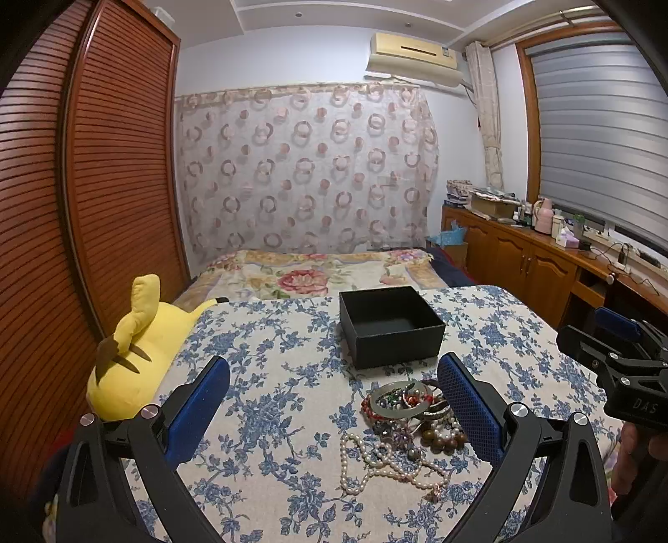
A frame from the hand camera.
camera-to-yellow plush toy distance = 17.9 inches
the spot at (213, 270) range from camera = 51.9 inches
